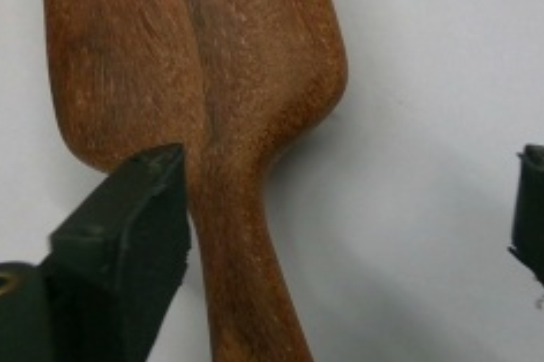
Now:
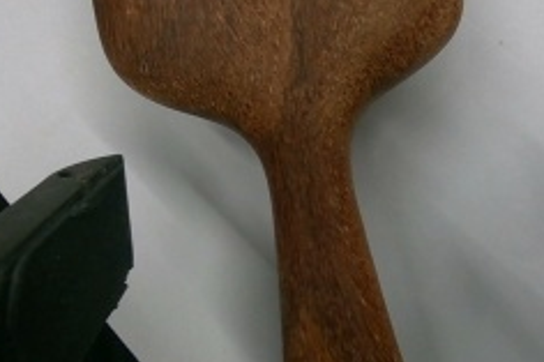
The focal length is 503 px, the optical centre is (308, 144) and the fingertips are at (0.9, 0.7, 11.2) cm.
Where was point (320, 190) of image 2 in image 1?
[234, 228]
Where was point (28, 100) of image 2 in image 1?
[4, 188]
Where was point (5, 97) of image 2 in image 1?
out of view
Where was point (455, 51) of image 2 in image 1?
[359, 113]
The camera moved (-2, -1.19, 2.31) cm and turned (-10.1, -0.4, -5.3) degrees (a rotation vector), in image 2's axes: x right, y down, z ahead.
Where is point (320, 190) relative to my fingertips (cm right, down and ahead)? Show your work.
Same point in image 1: (234, 228)
Lens distortion: small
Without the rotation = (234, 228) rotated by (10.1, 0.4, 5.3) degrees = (235, 132)
Disparity in x = 235 - 320 = -85 px
Pixels from centre = 235 - 308 = -73 px
Depth = (focal length * move right - pixels from centre * move ahead) / disparity = (503 * (-2) - (-73) * 2.31) / (-85) = (-1006 - (-168.63)) / (-85) = -837.37 / (-85) = 9.9 cm
Right of the camera = (x - centre x) * depth / focal length = (320 - 308) * 9.9 / 503 = 0.2 cm
Down from the camera = (y - centre y) * depth / focal length = (190 - 144) * 9.9 / 503 = 0.9 cm
From the fingertips = (right, down, depth) - fingertips = (0.2, 0.9, 9.9) - (0.9, 0.7, 11.2) = (-0.7, 0.2, -1.3) cm
Between the fingers? yes
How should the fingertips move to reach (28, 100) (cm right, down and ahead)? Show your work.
Same point in image 1: (4, 188)
Lens distortion: small
Without the rotation = (4, 188) rotated by (10.1, 0.4, 5.3) degrees = (9, 71)
Disparity in y = 71 - 100 = -29 px
Pixels from centre = 71 - 144 = -73 px
Depth = (focal length * move down - pixels from centre * move ahead) / disparity = (503 * (-1.19) - (-73) * 2.31) / (-29) = (-598.57 - (-168.63)) / (-29) = -429.94 / (-29) = 14.8 cm
Right of the camera = (x - centre x) * depth / focal length = (28 - 308) * 14.8 / 503 = -8.2 cm
Down from the camera = (y - centre y) * depth / focal length = (100 - 144) * 14.8 / 503 = -1.3 cm
From the fingertips = (right, down, depth) - fingertips = (-8.2, -1.3, 14.8) - (0.9, 0.7, 11.2) = (-9.1, -2.0, 3.6) cm
Between the fingers? no
